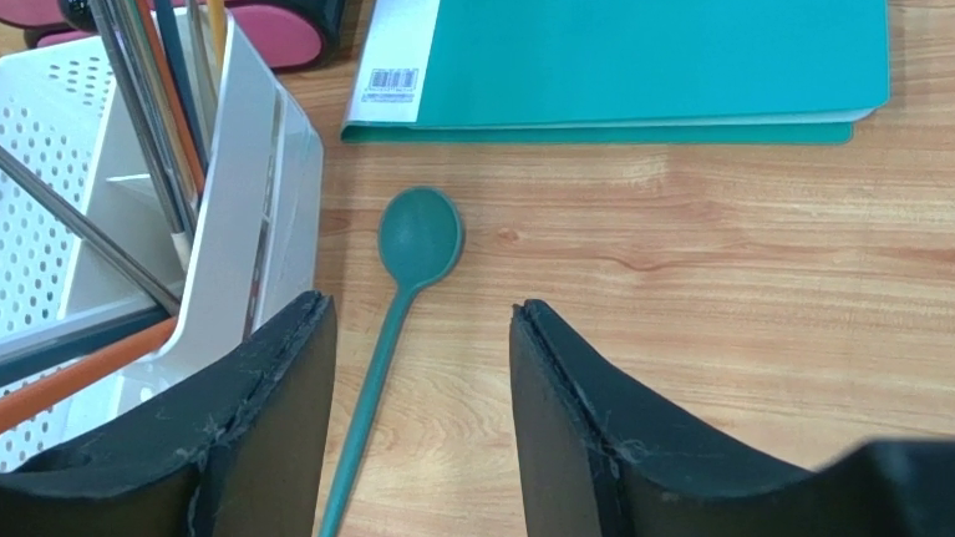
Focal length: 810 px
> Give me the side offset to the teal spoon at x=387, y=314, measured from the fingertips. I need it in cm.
Left: 1.5 cm.
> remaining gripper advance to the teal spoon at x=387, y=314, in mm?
115 mm.
